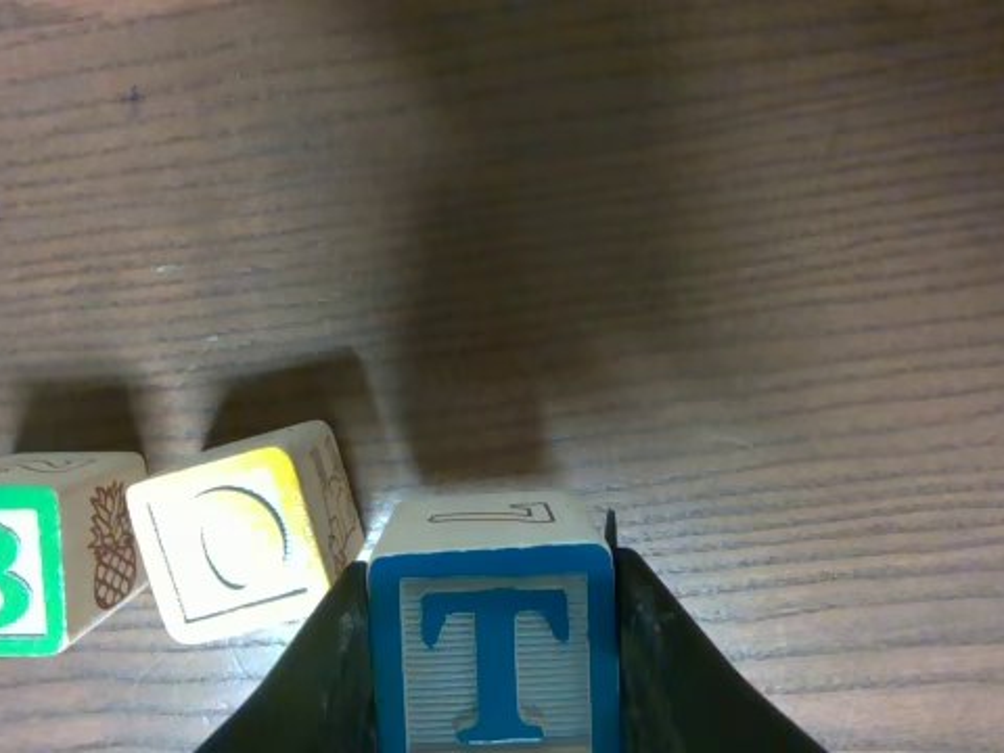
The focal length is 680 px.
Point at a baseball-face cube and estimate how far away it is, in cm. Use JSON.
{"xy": [245, 521], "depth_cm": 11.3}
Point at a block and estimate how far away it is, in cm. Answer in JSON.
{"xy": [492, 565], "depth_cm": 7.9}
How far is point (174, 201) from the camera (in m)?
0.140
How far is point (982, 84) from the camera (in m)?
0.134
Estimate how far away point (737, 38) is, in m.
0.135
